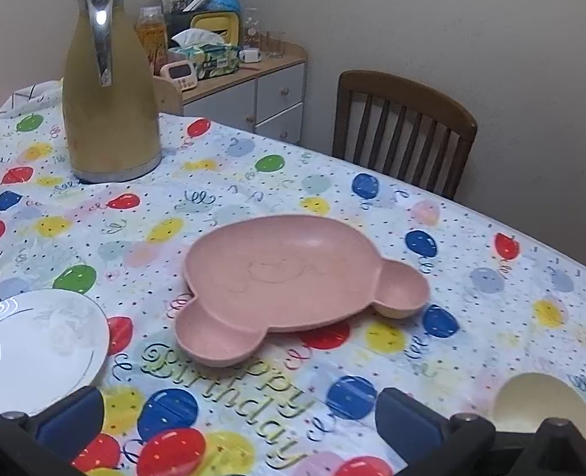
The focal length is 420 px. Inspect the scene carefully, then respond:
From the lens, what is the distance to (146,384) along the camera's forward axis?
11.73 inches

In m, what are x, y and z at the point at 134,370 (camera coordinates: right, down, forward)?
(-0.124, 0.103, 0.305)

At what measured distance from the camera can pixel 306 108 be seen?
51.87 inches

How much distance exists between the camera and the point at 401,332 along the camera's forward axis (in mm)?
379

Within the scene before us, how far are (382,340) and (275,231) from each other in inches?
6.40

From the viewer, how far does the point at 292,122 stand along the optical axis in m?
1.271

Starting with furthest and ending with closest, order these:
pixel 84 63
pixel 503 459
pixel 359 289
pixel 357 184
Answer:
pixel 357 184
pixel 84 63
pixel 359 289
pixel 503 459

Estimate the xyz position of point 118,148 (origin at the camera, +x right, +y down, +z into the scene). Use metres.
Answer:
(-0.230, -0.125, 0.528)

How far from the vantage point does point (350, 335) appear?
14.30 inches

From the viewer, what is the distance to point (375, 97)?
117.8cm

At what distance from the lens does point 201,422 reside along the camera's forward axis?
0.910ft

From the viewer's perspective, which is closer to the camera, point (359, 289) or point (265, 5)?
point (359, 289)

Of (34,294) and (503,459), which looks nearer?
(503,459)

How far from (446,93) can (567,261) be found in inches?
28.84

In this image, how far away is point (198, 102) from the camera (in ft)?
2.720

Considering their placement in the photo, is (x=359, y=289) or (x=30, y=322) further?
(x=359, y=289)

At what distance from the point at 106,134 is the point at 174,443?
0.413 metres

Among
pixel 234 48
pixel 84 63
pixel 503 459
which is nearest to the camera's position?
pixel 503 459

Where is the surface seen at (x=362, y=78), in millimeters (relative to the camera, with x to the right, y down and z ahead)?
(209, -465, 1157)

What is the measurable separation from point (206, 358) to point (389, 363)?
0.154 meters

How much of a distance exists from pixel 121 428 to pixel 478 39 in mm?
1177

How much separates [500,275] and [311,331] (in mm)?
263

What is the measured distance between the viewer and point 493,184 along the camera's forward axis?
114.7cm
